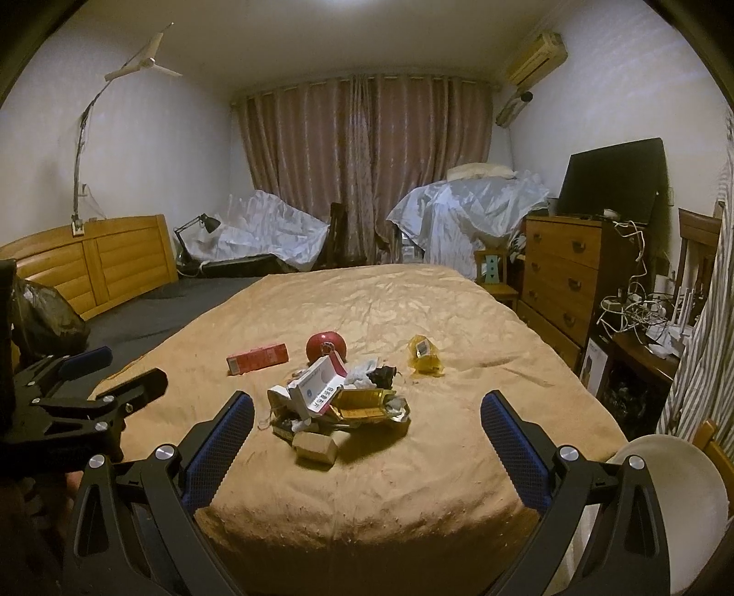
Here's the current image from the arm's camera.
1. Estimate how far the point at column 185, row 240 lies from the point at column 368, row 141 in the physical scene. In m, please.
roughly 1.91 m
2. 1 m: is the point at column 185, row 240 farther than that from the camera? Write 1 for yes and 0 for no.
1
3. what is distance of the point at column 240, row 315 to the camera
In m, please.
About 0.95 m from the camera.
4. How far is the point at column 579, row 277 from me, looking through this camera (m)?
1.07 m.
